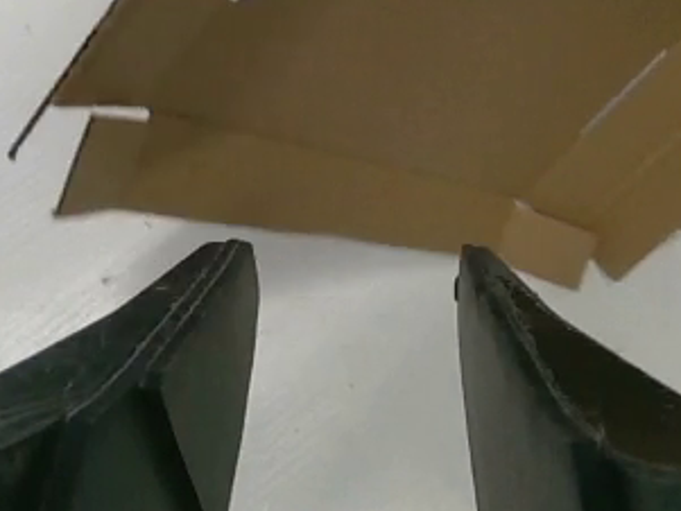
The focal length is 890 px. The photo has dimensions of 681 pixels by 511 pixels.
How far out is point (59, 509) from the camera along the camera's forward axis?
2.61 inches

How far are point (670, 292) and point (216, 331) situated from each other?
0.329 m

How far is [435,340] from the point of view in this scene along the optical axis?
0.383 metres

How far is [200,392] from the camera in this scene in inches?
4.32

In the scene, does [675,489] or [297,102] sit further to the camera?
[297,102]

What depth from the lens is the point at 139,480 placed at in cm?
8.6

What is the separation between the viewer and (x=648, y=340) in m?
0.396

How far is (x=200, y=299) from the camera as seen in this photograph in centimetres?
11.4

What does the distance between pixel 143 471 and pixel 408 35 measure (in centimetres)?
21.1

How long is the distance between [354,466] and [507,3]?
19.6 cm

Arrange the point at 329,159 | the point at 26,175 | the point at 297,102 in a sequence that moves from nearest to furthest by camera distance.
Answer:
the point at 297,102, the point at 329,159, the point at 26,175

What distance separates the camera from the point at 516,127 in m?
0.346

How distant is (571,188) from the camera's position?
386 millimetres

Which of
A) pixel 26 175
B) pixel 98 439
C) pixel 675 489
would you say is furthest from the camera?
pixel 26 175

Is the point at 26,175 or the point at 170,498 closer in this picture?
the point at 170,498

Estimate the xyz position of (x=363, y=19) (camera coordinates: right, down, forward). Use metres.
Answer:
(0.007, -0.071, 0.259)

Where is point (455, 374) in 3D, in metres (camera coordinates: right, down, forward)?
(0.049, 0.050, 0.382)

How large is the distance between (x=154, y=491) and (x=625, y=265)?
332 mm

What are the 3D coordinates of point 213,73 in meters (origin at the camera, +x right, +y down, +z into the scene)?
(-0.036, -0.051, 0.247)

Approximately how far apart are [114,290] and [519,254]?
0.172 m

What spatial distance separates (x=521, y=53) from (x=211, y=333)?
22.4 centimetres

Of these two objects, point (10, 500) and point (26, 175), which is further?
point (26, 175)

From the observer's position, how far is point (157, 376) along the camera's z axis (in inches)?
3.59
